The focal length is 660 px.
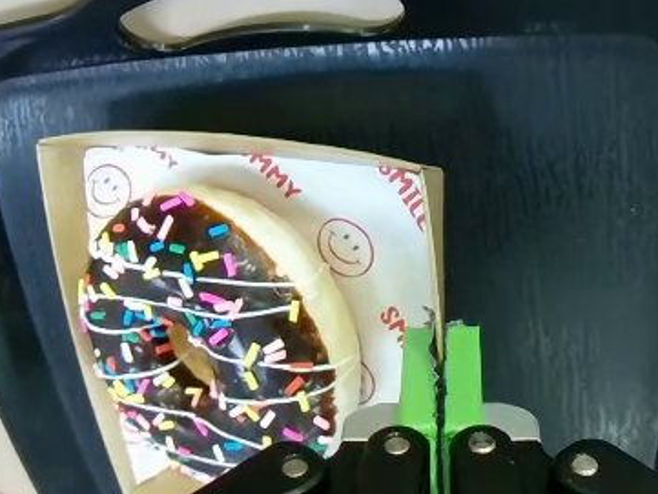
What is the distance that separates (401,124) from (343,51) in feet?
0.090

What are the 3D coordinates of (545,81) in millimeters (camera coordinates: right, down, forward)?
(60, -46, 174)

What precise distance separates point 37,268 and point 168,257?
10.7cm

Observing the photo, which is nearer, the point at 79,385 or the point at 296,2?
the point at 296,2

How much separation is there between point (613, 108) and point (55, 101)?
0.183 metres

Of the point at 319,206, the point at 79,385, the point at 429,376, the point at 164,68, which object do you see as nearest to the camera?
the point at 429,376

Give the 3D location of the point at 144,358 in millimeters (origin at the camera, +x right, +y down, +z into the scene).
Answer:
(-55, 33, 192)

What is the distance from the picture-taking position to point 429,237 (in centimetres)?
15.4

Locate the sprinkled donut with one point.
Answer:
[210,327]

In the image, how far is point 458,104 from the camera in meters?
0.183

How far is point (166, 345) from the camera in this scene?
18.7 centimetres

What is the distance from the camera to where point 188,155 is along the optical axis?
17.0 cm

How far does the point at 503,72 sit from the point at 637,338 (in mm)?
98

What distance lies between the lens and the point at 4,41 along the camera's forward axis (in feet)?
0.624

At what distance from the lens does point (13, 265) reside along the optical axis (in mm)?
253

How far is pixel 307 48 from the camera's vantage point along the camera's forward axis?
0.187 m

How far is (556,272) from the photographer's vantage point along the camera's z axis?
19.7 centimetres

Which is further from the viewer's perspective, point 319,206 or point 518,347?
point 518,347
